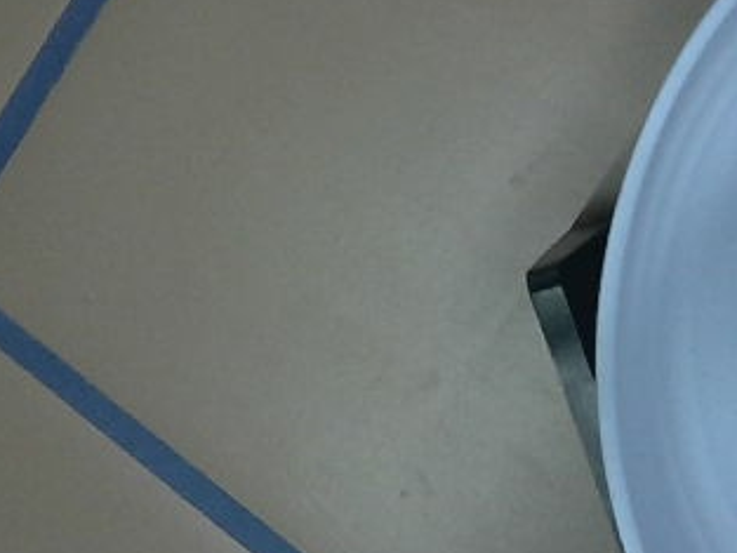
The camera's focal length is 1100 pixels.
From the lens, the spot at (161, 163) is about 328 mm away.
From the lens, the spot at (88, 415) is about 348 mm away.
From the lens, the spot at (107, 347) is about 344 mm away.
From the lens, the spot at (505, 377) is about 310 mm away.
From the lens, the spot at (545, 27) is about 286 mm away.
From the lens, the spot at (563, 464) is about 309 mm away.
